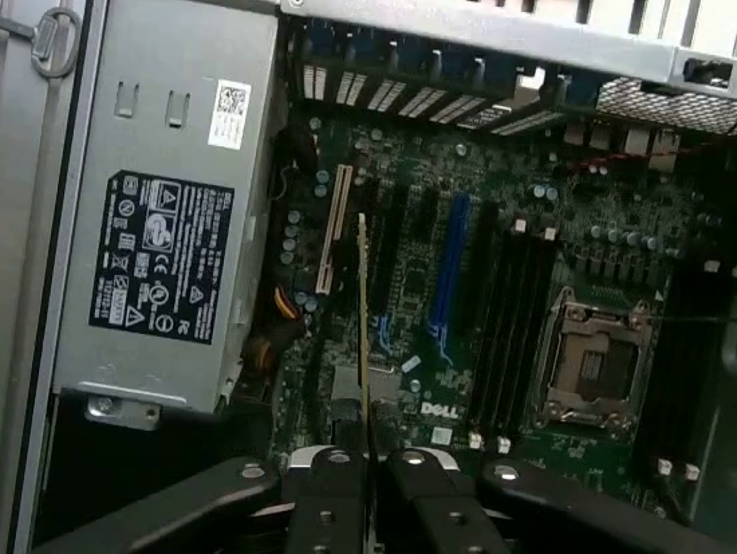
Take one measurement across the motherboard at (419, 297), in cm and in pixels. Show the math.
Physical span ≈ 27.1 cm
Endpoints: (278, 282), (659, 325)
Span in the image = √((659 - 278)² + (325 - 282)²) = 383 px
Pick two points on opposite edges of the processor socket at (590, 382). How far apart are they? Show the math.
Physical span ≈ 8.3 cm
Endpoints: (584, 424), (601, 309)
Span in the image = √((601 - 584)² + (424 - 309)²) = 116 px
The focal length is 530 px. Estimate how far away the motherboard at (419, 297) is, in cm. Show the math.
Distance = focal length × physical span / span in the image = 530 × 27.1 / 383 = 37.5 cm
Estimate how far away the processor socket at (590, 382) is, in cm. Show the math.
Distance = focal length × physical span / span in the image = 530 × 8.3 / 116 = 37.9 cm
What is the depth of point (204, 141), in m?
0.210
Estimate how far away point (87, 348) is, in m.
0.214
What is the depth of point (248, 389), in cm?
26.2
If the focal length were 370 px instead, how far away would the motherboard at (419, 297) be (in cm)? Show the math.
Distance = focal length × physical span / span in the image = 370 × 27.1 / 383 = 26.2 cm
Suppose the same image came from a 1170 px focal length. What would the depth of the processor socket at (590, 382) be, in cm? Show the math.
Distance = focal length × physical span / span in the image = 1170 × 8.3 / 116 = 83.7 cm
